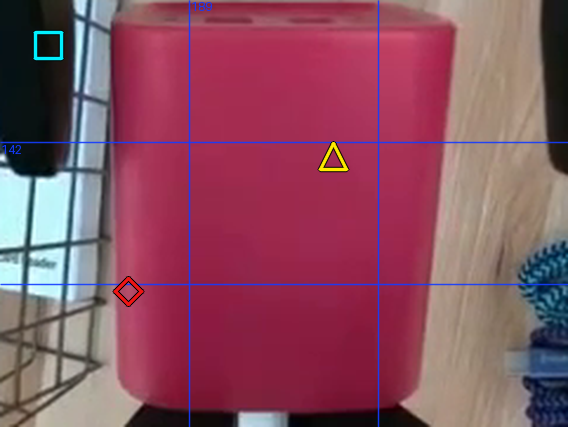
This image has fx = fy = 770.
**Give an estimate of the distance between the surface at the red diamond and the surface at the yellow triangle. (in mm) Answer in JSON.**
{"answer_mm": 24}

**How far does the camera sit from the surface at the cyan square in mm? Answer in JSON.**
{"answer_mm": 65}

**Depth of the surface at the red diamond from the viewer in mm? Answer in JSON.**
{"answer_mm": 75}

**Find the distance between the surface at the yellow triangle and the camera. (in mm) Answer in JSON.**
{"answer_mm": 71}

